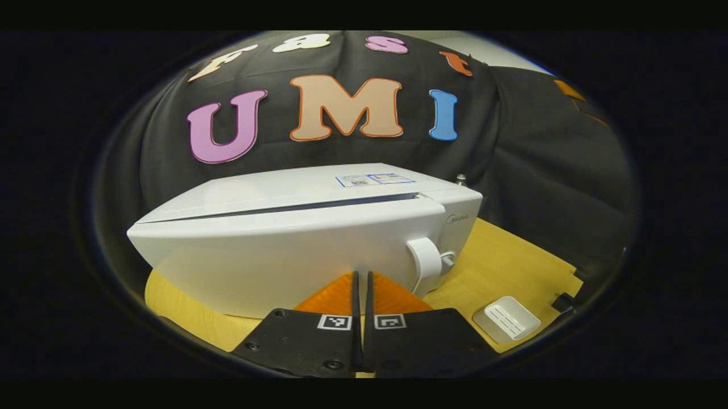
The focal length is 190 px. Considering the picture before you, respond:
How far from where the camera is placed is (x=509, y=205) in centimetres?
67.2

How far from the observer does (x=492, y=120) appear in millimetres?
541

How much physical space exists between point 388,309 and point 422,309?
0.066 feet

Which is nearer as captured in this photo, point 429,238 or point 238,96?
point 429,238

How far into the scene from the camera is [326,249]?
127mm

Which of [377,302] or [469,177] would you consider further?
[469,177]

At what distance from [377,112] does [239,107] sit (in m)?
0.449

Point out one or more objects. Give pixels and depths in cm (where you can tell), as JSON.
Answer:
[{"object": "small white tray", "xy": [506, 319]}, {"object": "door handle", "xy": [425, 259], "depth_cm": 13.5}, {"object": "white microwave oven", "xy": [295, 238], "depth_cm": 11.5}, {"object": "wooden bench", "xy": [512, 261], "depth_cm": 35.9}]

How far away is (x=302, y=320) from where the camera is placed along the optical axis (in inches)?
2.72

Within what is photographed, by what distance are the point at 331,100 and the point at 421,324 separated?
0.603 meters

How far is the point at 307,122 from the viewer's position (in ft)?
1.555

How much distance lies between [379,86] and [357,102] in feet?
0.349

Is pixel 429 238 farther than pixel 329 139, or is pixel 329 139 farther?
pixel 329 139

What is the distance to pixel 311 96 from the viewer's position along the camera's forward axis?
1.410ft

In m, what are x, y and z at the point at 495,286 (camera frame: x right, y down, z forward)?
(0.293, 0.198, 0.290)

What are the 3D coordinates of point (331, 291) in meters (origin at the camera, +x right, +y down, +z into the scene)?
(-0.023, 0.065, 0.111)

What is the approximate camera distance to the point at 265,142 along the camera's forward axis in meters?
0.462

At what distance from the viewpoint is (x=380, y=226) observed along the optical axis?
0.429 feet
